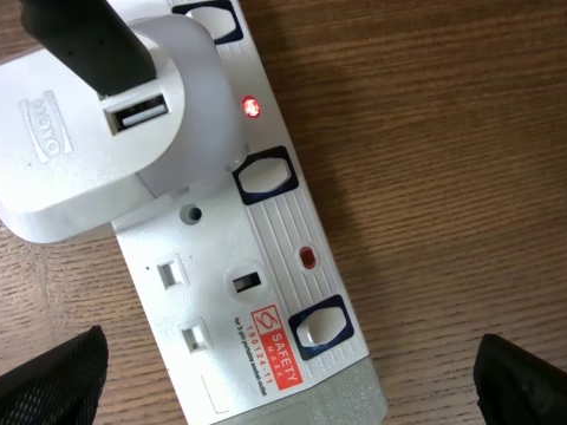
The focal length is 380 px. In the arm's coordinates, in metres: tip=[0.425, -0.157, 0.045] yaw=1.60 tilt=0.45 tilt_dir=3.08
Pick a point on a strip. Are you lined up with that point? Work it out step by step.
Strip: pixel (272, 260)
Spot straight below the gripper: (287, 320)
Error right in the image: about -0.004 m
Error up in the image: about 0.019 m
Image right, in the arm's axes = (cos(yaw), sin(yaw)) = (cos(1.60), sin(1.60)) = (-0.029, 1.000)
Image up, in the arm's axes = (-sin(yaw), cos(yaw)) = (-1.000, -0.029)
Move = error right * image right + error up * image up = -0.004 * (-0.029, 1.000) + 0.019 * (-1.000, -0.029) = (-0.019, -0.005) m
Target = tip + move = (0.425, -0.157) + (-0.019, -0.005) = (0.406, -0.162) m
Distance to move = sqrt((-0.019)^2 + (-0.005)^2) = 0.01965 m
Lined up (within 0.02 m)? 0.01965 < 0.02, so yes
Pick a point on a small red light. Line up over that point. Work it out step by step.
Small red light: pixel (252, 109)
Spot straight below the gripper: (287, 320)
Error right in the image: about -0.012 m
Error up in the image: about 0.068 m
Image right, in the arm's axes = (cos(yaw), sin(yaw)) = (cos(1.60), sin(1.60)) = (-0.029, 1.000)
Image up, in the arm's axes = (-sin(yaw), cos(yaw)) = (-1.000, -0.029)
Move = error right * image right + error up * image up = -0.012 * (-0.029, 1.000) + 0.068 * (-1.000, -0.029) = (-0.068, -0.014) m
Target = tip + move = (0.425, -0.157) + (-0.068, -0.014) = (0.357, -0.171) m
Distance to move = sqrt((-0.068)^2 + (-0.014)^2) = 0.069 m
Lined up before the move (within 0.02 m)? 0.069 >= 0.02, so no
